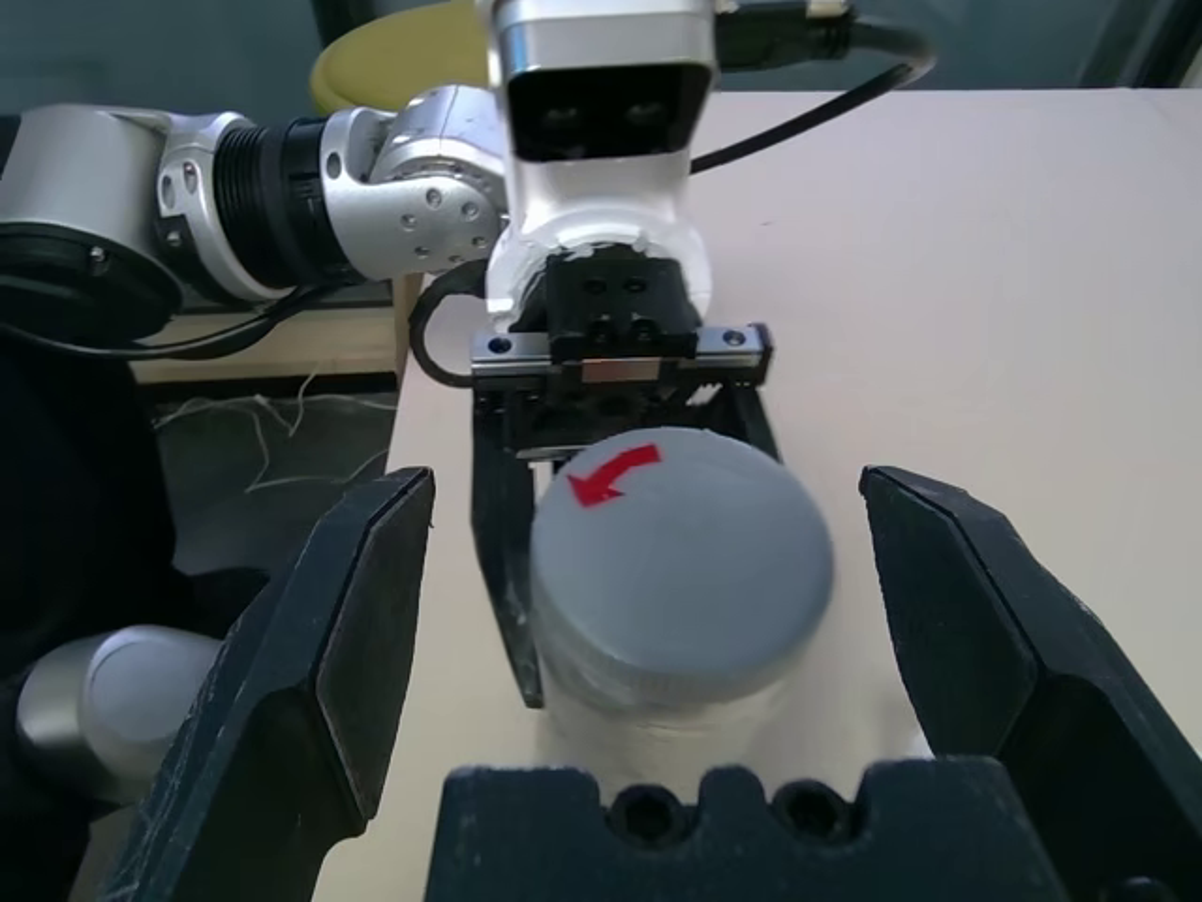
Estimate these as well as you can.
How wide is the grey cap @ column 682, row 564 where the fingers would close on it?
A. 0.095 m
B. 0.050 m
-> B.
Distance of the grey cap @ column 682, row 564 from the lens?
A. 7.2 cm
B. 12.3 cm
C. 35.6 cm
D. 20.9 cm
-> B.
